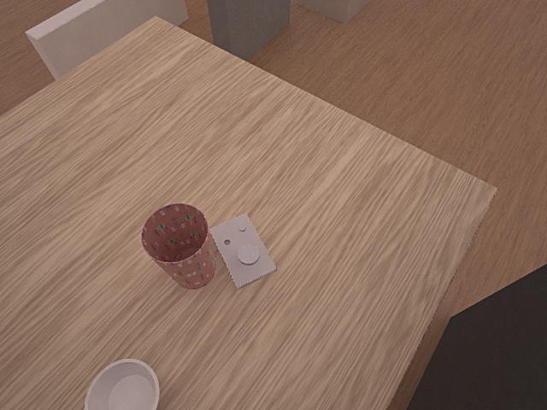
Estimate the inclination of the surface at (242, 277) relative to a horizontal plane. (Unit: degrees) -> 0°.
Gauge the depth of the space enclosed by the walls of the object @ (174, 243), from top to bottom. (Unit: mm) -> 139 mm.
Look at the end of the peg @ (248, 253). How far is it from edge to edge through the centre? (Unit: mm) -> 38 mm.
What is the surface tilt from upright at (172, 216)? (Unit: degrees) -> 3°.
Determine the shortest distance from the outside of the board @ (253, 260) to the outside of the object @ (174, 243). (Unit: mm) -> 13 mm.
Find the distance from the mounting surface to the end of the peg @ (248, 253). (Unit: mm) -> 9 mm.
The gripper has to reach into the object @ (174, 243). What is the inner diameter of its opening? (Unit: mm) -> 92 mm.
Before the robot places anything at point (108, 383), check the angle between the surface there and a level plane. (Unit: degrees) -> 68°.
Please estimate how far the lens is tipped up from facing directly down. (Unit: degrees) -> 31°.
